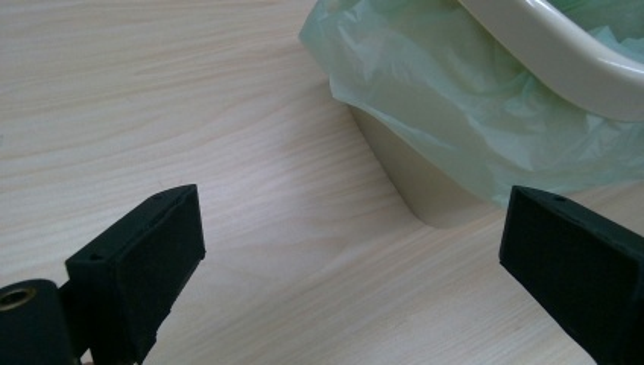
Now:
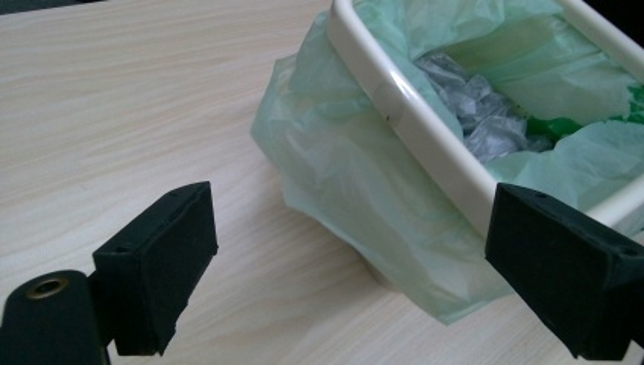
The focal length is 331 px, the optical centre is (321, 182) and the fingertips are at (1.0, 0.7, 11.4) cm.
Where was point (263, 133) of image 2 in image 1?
[313, 31]
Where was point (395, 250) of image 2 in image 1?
[451, 126]
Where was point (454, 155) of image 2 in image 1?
[531, 3]
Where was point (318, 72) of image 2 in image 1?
out of view
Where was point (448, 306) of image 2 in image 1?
[507, 181]
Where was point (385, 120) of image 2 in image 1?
out of view
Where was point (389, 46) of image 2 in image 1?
out of view
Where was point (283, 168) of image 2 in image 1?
[330, 67]
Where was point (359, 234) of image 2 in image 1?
[409, 118]
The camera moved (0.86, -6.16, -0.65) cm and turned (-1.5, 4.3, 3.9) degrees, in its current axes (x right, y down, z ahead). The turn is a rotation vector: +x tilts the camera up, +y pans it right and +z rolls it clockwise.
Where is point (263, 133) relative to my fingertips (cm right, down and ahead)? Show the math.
In image 1: (313, 31)
Lens distortion: small
With the camera's turn undone = (313, 31) rotated by (1.5, -4.3, -3.9) degrees = (277, 21)
Shift in y = 21 − 133 = -112 px
Pixels from centre = 21 − 182 = -161 px
Depth = (focal length × move down − pixels from centre × move ahead) ÷ shift = (331 × (-6.16) − (-161) × (-0.65)) ÷ (-112) = (-2038.96 − 104.65) ÷ (-112) = -2143.61 ÷ (-112) = 19.1 cm
Right of the camera = (x − centre x) × depth ÷ focal length = (263 − 321) × 19.1 ÷ 331 = -3.3 cm
Down from the camera = (y − centre y) × depth ÷ focal length = (133 − 182) × 19.1 ÷ 331 = -2.8 cm
From the fingertips = (right, down, depth) − fingertips = (-3.3, -2.8, 19.1) − (1.0, 0.7, 11.4) = (-4.3, -3.5, 7.7) cm
Is that point where the fingertips would close? no
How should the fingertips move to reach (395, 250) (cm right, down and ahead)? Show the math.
In image 1: (451, 126)
Lens distortion: small
With the camera's turn undone = (451, 126) rotated by (1.5, -4.3, -3.9) degrees = (419, 111)
Shift in y = 111 − 250 = -139 px
Pixels from centre = 111 − 182 = -71 px
Depth = (focal length × move down − pixels from centre × move ahead) ÷ shift = (331 × (-6.16) − (-71) × (-0.65)) ÷ (-139) = (-2038.96 − 46.15) ÷ (-139) = -2085.11 ÷ (-139) = 15.0 cm
Right of the camera = (x − centre x) × depth ÷ focal length = (395 − 321) × 15.0 ÷ 331 = 3.4 cm
Down from the camera = (y − centre y) × depth ÷ focal length = (250 − 182) × 15.0 ÷ 331 = 3.1 cm
From the fingertips = (right, down, depth) − fingertips = (3.4, 3.1, 15.0) − (1.0, 0.7, 11.4) = (2.4, 2.4, 3.6) cm
Is that point where the fingertips would close? no
